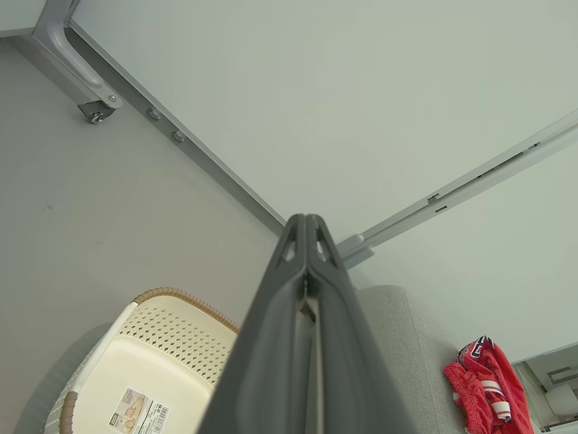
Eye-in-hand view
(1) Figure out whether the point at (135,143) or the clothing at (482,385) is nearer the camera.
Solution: The clothing at (482,385) is closer.
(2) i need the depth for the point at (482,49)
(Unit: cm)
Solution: It's about 60.5 centimeters away.
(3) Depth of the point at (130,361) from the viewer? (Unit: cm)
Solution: Looks like 48.5 centimeters.
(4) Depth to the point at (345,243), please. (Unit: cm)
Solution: The point at (345,243) sits about 96.0 centimeters away.
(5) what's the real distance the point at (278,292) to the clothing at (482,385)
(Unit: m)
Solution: It's about 0.625 meters.
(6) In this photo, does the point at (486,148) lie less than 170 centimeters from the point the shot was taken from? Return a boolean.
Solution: True
